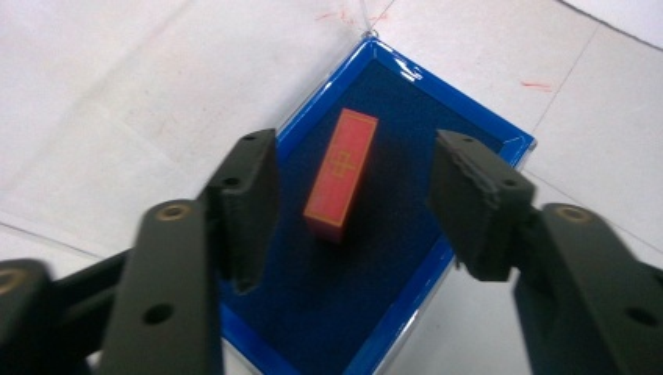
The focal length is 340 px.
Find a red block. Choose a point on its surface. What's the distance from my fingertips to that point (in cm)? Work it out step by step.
Where the fingertips would meet: pixel (346, 172), depth ≈ 10.8 cm
Red block: pixel (341, 172), depth ≈ 9.0 cm
Ahead = object depth - fingertip depth = 9.0 - 10.8 = -1.8 cm
Right of the fingertips ≈ -0.2 cm
Down from the fingertips ≈ 0.1 cm
Total distance = √(ahead² + right² + down²) = √((-1.8)² + (-0.2)² + 0.1²) = 1.8 cm
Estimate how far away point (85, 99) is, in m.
0.164
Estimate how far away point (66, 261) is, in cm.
14.3
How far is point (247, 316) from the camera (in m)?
0.122
